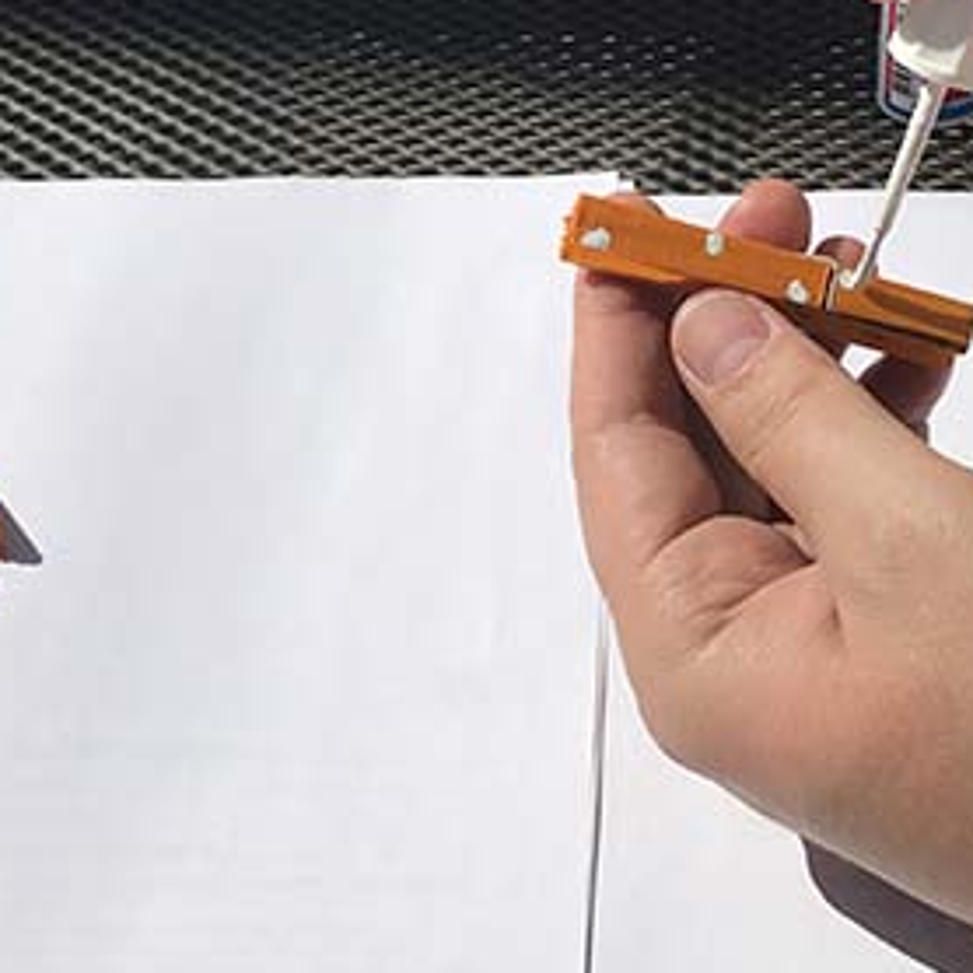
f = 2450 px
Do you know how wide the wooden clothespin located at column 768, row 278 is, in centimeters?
Around 0.9 cm.
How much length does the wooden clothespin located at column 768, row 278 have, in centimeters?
Around 7.3 cm.
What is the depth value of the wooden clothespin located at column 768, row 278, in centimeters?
Around 42.2 cm.
